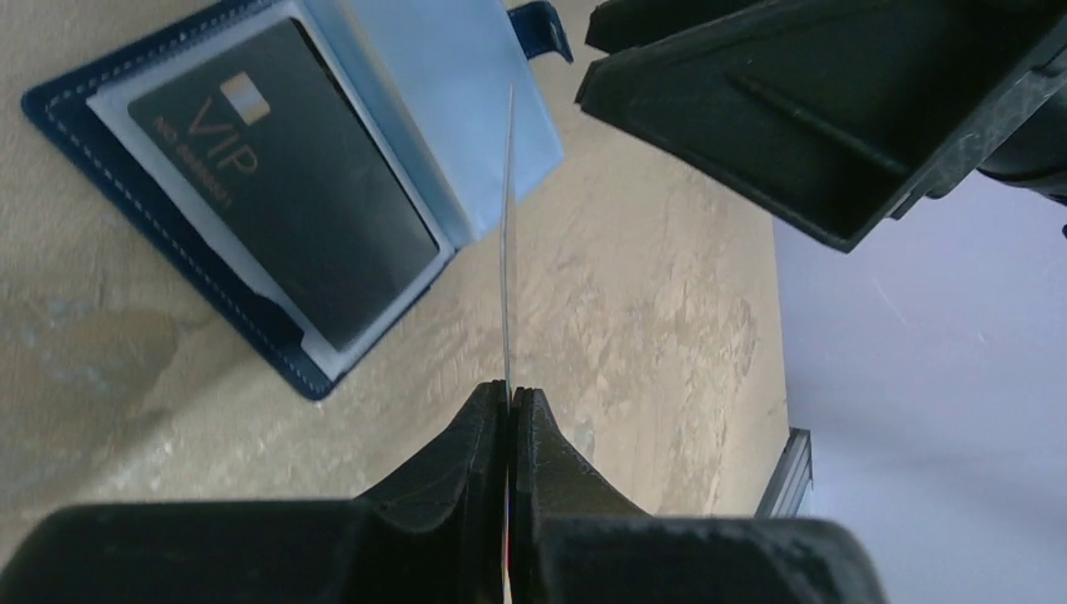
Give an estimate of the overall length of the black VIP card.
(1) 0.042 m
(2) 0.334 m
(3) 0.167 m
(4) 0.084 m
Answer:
4
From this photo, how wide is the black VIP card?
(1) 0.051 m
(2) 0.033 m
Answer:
1
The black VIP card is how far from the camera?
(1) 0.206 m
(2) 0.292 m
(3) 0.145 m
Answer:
3
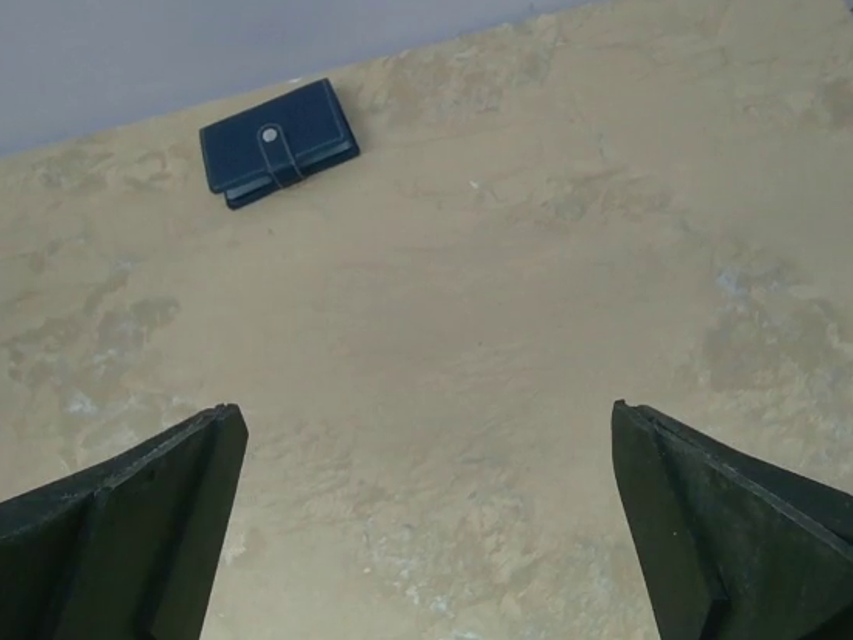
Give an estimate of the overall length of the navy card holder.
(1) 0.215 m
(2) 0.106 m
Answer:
2
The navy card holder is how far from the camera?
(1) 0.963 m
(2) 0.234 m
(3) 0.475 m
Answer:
3
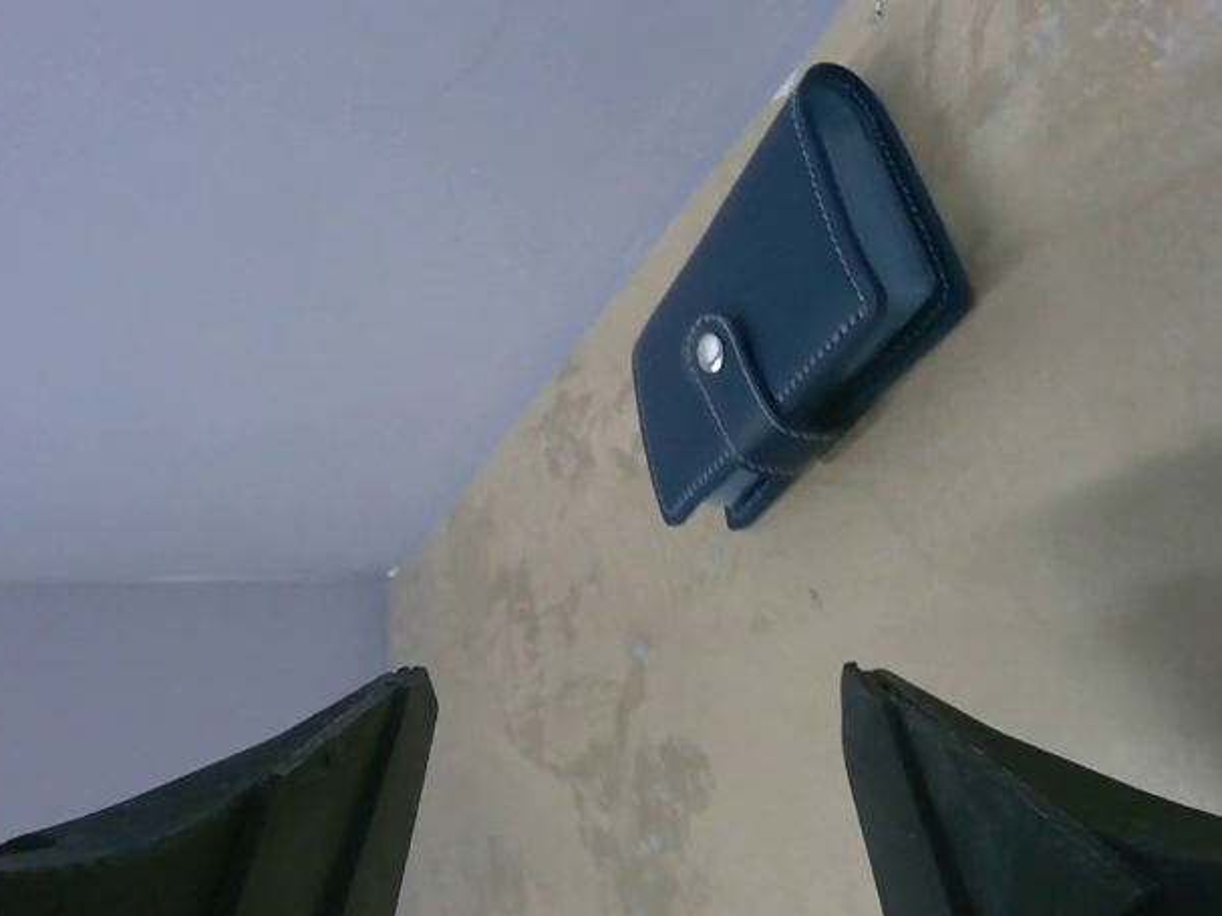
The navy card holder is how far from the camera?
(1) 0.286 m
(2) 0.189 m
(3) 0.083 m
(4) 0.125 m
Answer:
2
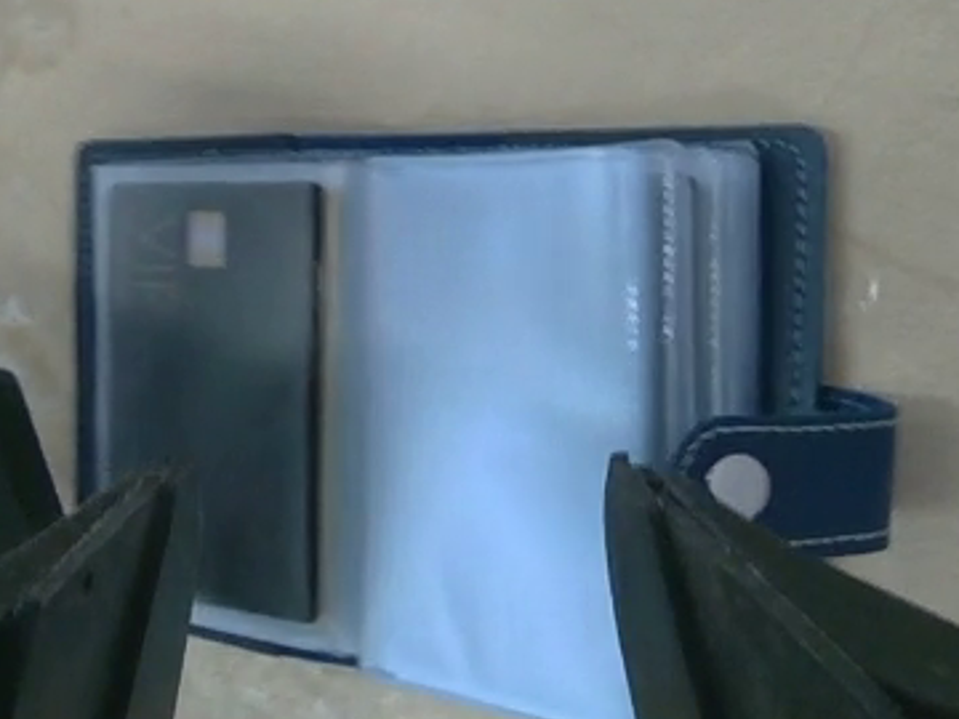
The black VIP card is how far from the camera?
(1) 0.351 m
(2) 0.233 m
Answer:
2
